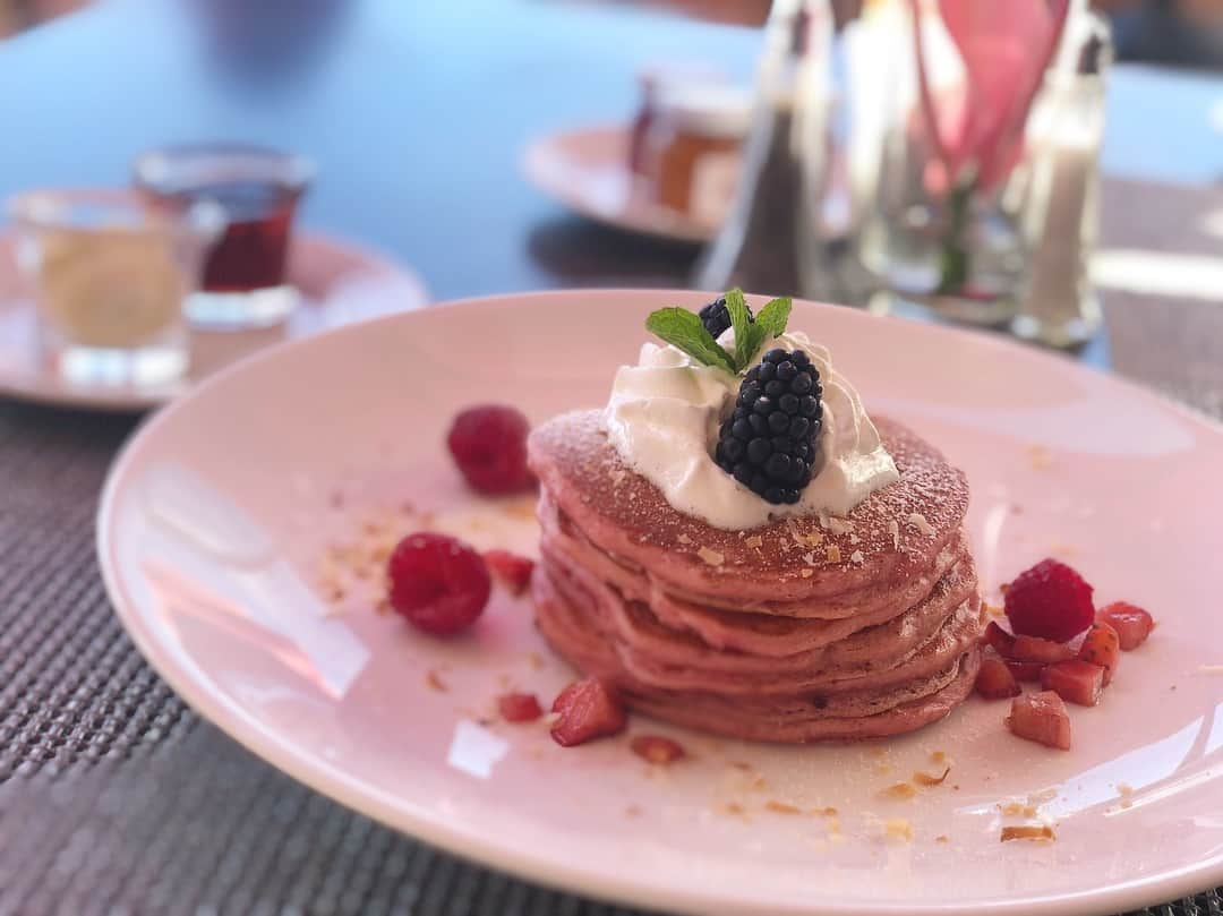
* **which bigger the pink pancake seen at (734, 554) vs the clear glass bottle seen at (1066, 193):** the clear glass bottle
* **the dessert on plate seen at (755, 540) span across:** 0.093m
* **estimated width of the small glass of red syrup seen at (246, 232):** 0.067m
